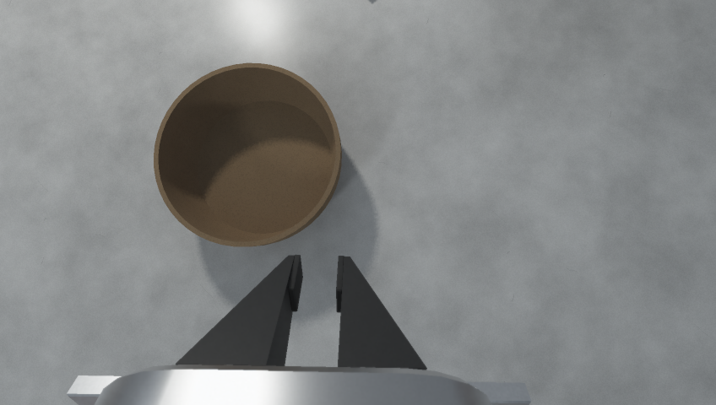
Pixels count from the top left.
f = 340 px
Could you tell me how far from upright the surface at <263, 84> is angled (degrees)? Approximately 10°.
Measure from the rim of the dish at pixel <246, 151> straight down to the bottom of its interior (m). Approximately 0.038 m.
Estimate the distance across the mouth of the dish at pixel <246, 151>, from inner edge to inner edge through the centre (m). Approximately 0.118 m.
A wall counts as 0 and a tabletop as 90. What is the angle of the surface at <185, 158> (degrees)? Approximately 15°.
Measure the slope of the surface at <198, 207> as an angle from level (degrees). Approximately 74°.
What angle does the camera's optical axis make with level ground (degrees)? Approximately 82°.
